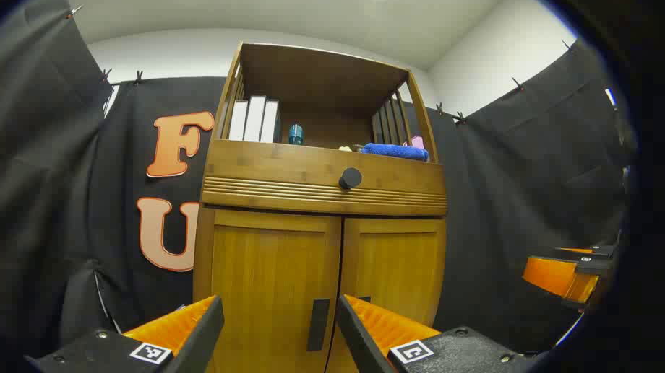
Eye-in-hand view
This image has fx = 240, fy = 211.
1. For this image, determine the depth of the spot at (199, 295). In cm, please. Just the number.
32.6
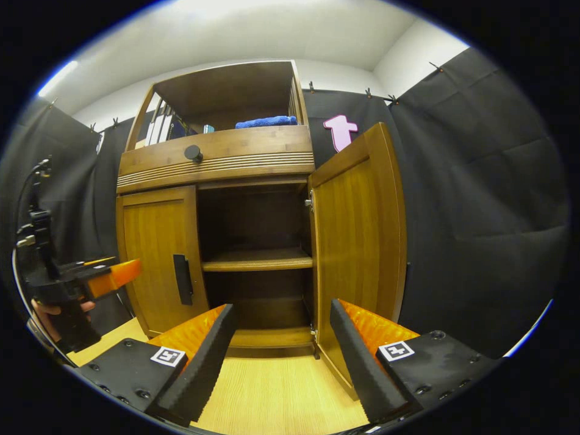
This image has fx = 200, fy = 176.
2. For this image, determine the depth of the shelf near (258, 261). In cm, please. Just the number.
45.5
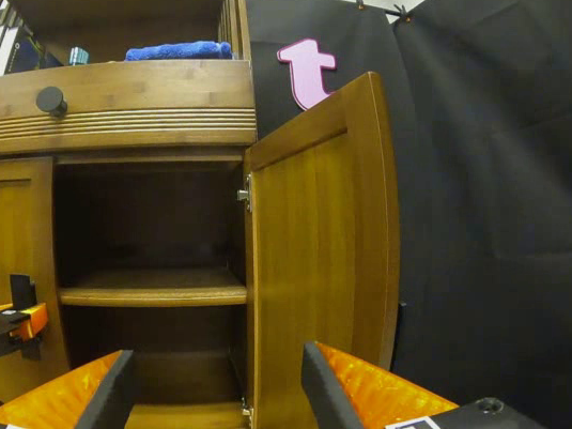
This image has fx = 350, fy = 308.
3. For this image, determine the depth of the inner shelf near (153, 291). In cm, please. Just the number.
42.8
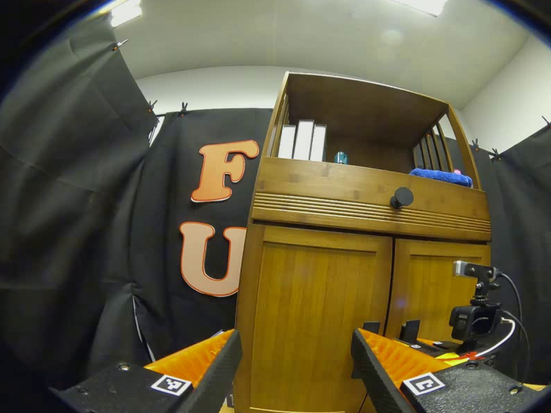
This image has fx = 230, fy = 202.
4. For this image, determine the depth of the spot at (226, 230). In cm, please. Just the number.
79.0
